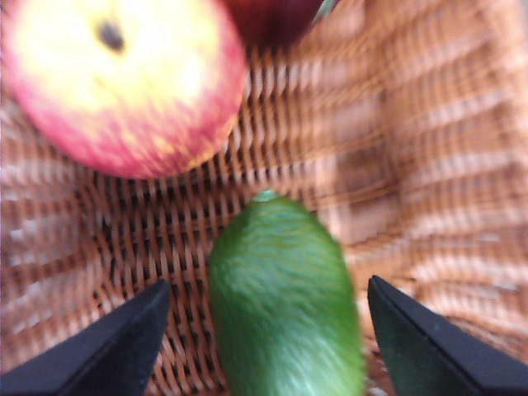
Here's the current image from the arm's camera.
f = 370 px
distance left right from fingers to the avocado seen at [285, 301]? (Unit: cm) right: 0.4 centimetres
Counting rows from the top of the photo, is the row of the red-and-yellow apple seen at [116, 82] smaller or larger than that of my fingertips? smaller
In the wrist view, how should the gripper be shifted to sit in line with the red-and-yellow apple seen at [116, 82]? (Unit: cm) left: 4.3 centimetres, up: 6.5 centimetres
